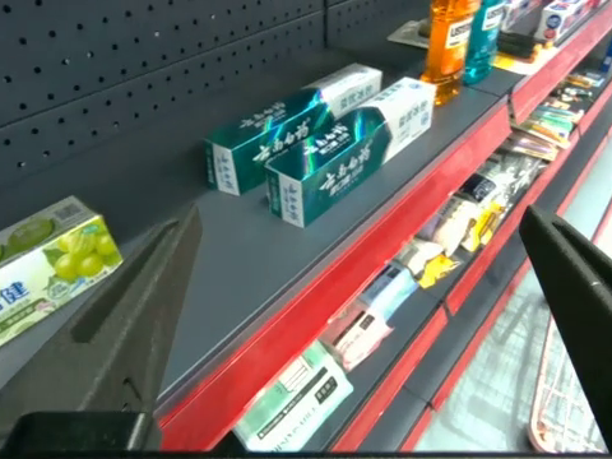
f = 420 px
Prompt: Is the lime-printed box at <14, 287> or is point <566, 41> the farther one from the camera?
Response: point <566, 41>

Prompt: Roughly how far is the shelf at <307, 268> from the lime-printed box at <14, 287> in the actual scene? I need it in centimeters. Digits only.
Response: 19.0

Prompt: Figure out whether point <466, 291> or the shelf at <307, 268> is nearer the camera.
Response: shelf at <307, 268>

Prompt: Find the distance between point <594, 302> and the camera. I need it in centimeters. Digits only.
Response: 9.1

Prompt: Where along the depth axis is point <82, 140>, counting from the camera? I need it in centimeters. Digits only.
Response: 45.7

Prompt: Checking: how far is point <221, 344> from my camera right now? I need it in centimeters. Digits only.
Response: 26.8

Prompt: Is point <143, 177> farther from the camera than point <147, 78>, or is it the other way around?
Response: point <147, 78>

